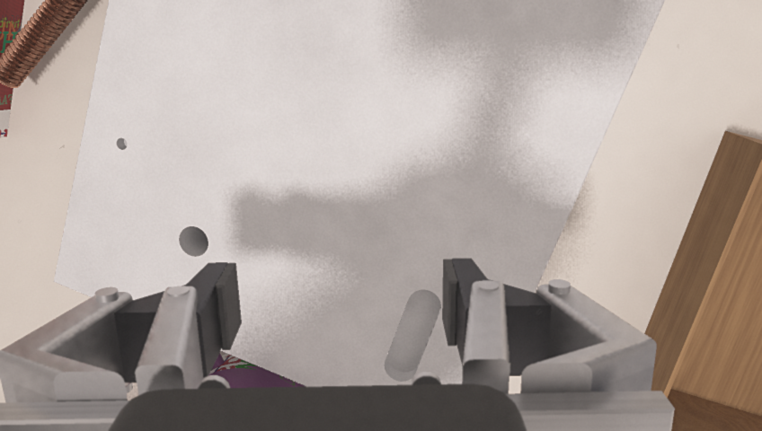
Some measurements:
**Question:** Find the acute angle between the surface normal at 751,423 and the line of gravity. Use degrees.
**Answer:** 90

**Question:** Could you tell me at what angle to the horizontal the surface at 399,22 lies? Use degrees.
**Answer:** 0

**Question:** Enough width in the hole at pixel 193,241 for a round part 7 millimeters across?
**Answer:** Yes

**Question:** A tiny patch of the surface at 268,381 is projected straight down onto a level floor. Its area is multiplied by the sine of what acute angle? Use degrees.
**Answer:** 0

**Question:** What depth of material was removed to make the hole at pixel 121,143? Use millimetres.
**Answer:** 5

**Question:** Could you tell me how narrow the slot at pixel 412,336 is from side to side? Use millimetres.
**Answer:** 12

